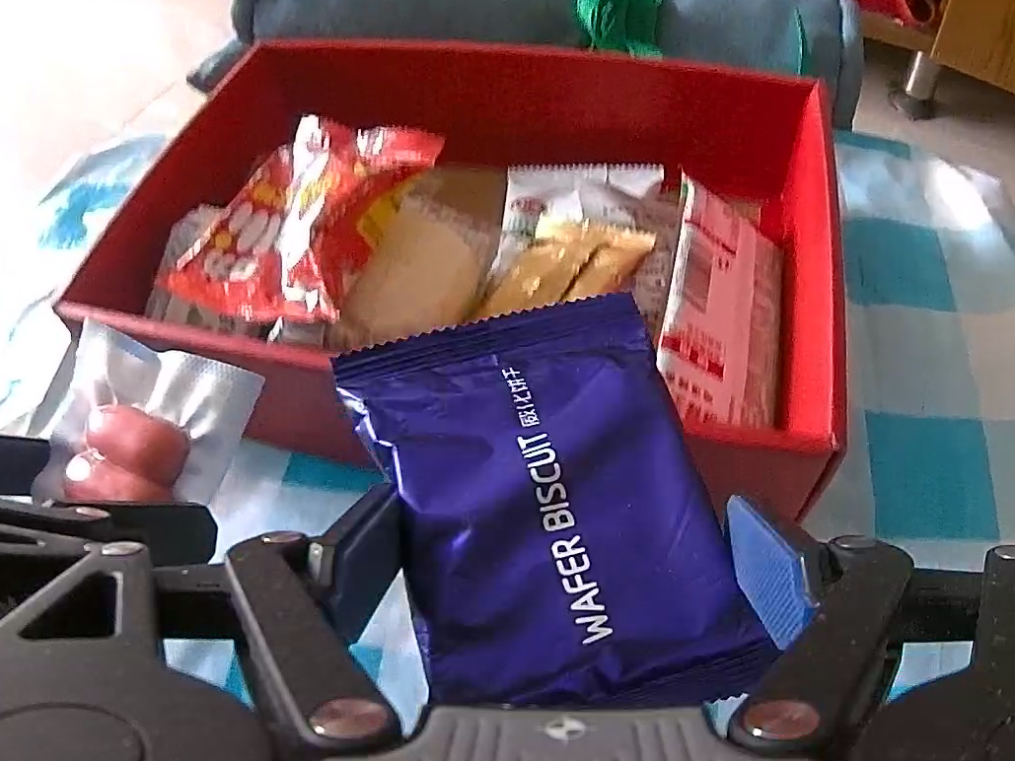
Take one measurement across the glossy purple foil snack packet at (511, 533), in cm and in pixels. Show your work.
Actual size ~ 5.9 cm
Edges: (402, 566), (700, 477)
Apparent size = sqrt((700 - 402)**2 + (566 - 477)**2) = 311 px
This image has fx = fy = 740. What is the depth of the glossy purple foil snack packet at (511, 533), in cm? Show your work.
Depth = focal length * actual size / apparent size = 740 * 5.9 / 311 = 14.0 cm
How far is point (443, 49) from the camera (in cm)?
32.2
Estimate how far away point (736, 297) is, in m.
0.276
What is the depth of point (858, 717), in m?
0.058
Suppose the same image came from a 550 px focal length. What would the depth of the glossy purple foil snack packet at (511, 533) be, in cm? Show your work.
Depth = focal length * actual size / apparent size = 550 * 5.9 / 311 = 10.4 cm
